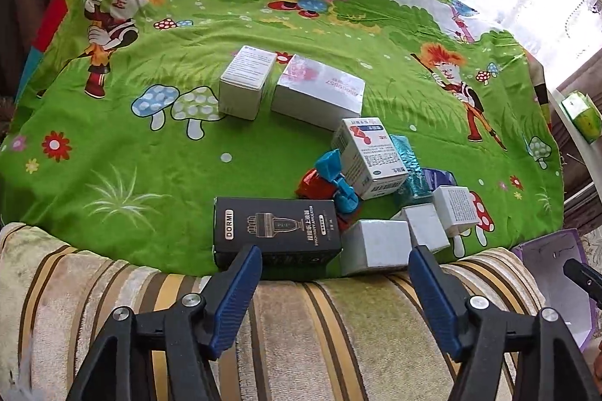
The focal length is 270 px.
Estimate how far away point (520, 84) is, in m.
0.44
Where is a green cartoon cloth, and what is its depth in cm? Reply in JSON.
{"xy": [117, 157], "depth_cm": 17.0}
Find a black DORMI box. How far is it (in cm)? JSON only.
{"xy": [291, 230], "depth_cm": 16.5}
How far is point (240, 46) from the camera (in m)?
0.31
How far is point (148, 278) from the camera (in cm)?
11.8
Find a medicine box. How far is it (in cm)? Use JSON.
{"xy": [241, 83], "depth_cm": 21.4}
